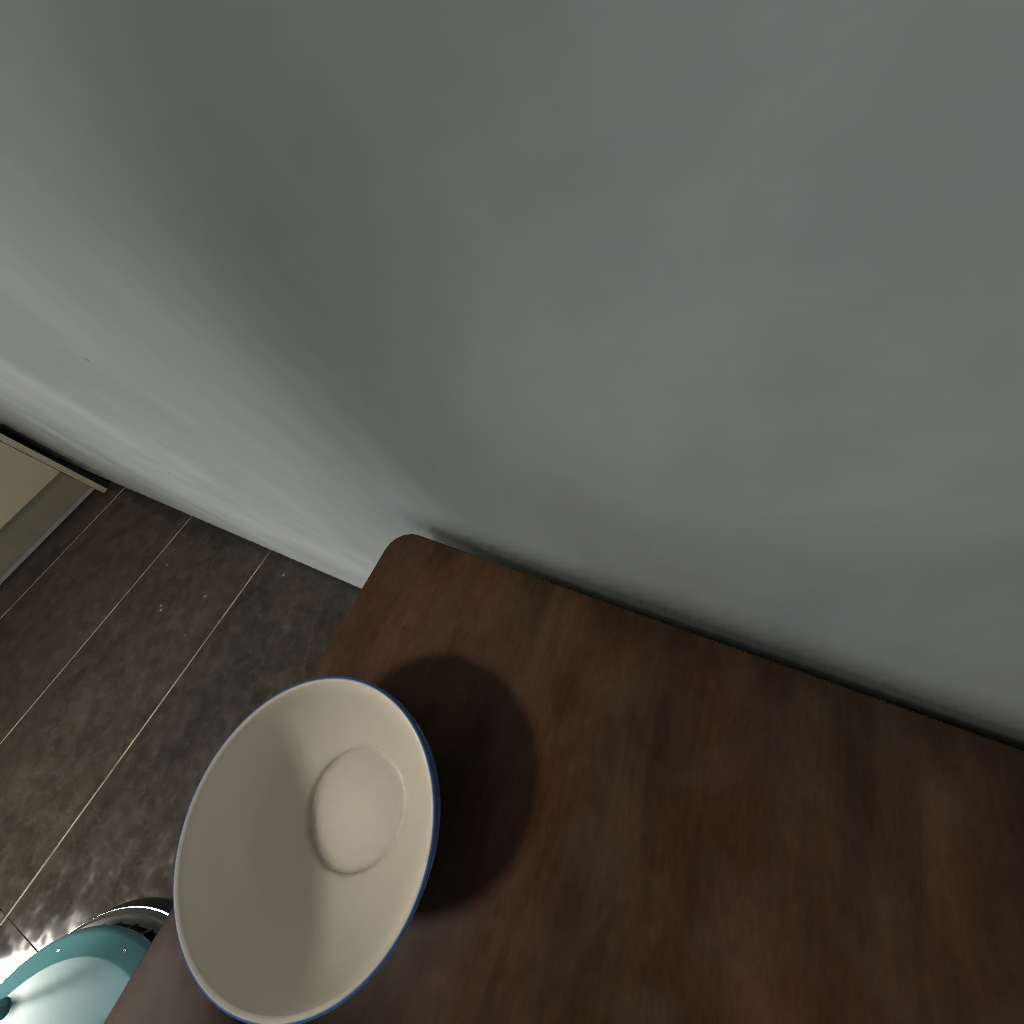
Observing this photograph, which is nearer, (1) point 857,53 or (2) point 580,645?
(1) point 857,53

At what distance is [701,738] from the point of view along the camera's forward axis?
26.9cm

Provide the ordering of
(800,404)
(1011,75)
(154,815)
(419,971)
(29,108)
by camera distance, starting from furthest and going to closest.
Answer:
1. (154,815)
2. (419,971)
3. (29,108)
4. (800,404)
5. (1011,75)

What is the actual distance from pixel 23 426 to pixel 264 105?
1.687 meters

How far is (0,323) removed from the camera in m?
0.382

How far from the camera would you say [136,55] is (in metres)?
0.112

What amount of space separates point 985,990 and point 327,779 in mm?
379

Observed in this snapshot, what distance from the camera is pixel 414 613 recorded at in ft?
1.120

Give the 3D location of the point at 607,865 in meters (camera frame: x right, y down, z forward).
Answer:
(0.058, 0.215, 0.246)

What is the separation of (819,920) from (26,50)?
19.50 inches

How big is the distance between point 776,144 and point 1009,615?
0.207 metres

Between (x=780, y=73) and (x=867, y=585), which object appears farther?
(x=867, y=585)

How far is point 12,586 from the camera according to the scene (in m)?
1.436

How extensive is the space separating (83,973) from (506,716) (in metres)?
1.002

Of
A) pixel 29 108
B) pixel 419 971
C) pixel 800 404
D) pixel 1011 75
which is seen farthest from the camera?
pixel 419 971

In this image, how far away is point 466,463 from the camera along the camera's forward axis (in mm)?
242

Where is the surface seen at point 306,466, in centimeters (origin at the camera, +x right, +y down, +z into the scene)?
(-19.3, -4.3, 37.9)

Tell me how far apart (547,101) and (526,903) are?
0.359 metres

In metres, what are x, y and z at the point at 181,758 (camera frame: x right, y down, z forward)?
(-0.873, 0.651, 1.067)

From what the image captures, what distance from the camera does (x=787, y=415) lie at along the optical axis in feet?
0.415

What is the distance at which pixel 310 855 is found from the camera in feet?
0.855

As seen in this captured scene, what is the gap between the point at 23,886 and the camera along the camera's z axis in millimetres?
978

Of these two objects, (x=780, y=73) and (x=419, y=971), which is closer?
(x=780, y=73)
